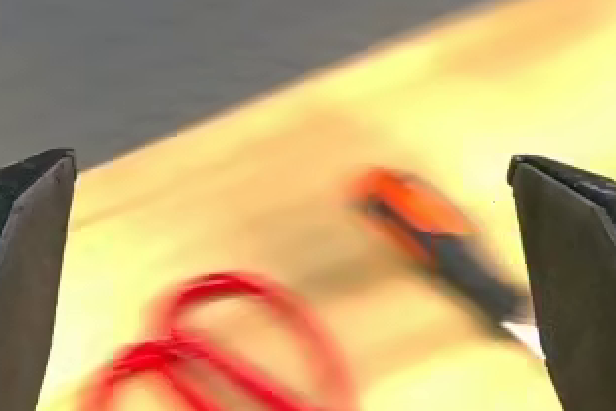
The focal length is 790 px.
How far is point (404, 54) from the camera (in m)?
0.382
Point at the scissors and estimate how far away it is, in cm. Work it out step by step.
Position in the image: (175, 354)
Edges: (117, 358), (343, 362)
Apparent size = sqrt((343 - 117)^2 + (362 - 358)^2) = 226 px
Actual size: about 8.3 cm
Distance = focal length * actual size / apparent size = 790 * 8.3 / 226 = 29.0 cm
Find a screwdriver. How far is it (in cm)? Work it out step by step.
Position in the image: (396, 201)
Edges: (437, 283), (474, 241)
Apparent size = sqrt((474 - 437)^2 + (283 - 241)^2) = 56 px
Actual size: about 2.1 cm
Distance = focal length * actual size / apparent size = 790 * 2.1 / 56 = 29.6 cm
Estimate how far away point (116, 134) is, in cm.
33.9
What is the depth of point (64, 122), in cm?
32.5
